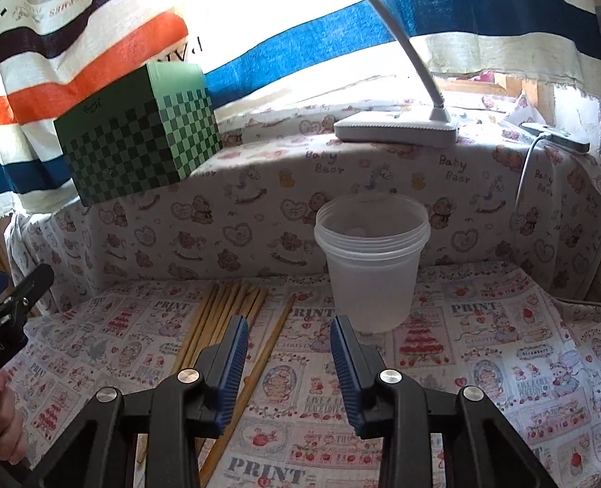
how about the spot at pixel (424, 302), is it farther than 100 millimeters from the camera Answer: Yep
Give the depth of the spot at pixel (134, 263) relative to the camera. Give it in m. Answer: 0.363 meters
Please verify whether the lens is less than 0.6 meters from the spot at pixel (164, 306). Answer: Yep
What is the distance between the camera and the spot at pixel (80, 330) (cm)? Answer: 29.2 centimeters
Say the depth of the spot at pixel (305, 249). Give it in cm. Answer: 32.1 centimeters
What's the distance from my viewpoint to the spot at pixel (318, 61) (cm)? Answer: 31.0 centimeters
